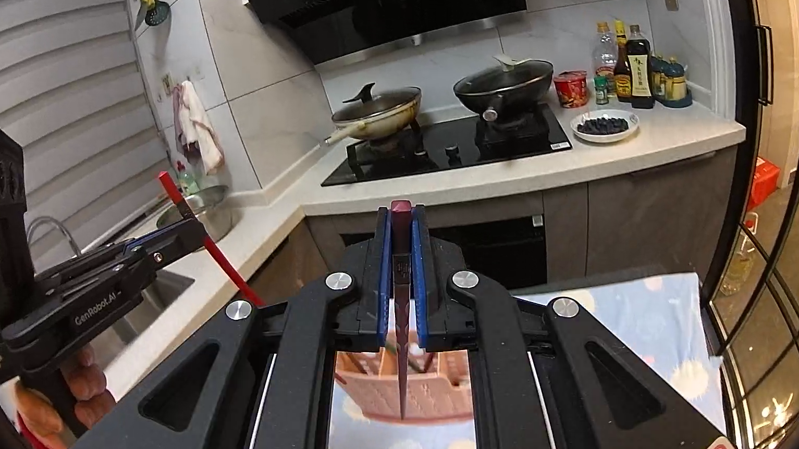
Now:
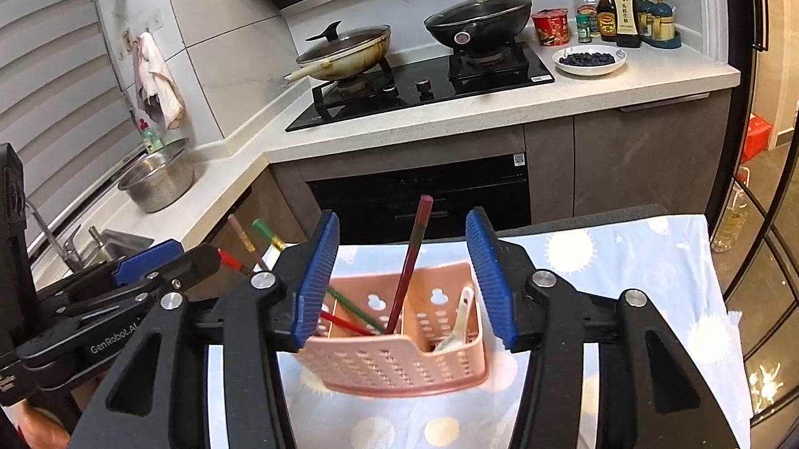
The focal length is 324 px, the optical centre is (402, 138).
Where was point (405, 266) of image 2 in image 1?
hidden
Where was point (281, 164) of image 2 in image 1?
[317, 217]
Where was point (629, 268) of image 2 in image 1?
[625, 321]
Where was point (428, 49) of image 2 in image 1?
[454, 110]
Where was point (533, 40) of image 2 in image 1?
[554, 102]
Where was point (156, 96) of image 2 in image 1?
[195, 143]
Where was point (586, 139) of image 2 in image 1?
[599, 200]
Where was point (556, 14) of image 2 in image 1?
[576, 77]
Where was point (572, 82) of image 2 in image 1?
[588, 148]
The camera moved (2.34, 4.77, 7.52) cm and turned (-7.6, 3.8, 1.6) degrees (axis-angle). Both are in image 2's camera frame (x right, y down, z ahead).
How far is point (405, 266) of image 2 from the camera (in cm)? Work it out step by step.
Match in image 1: hidden, so can't triangulate
Estimated depth: about 23.9 cm
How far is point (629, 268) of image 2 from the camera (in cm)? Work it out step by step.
Match in image 1: (625, 321)
Lens distortion: too large to triangulate
Estimated depth: about 30.1 cm
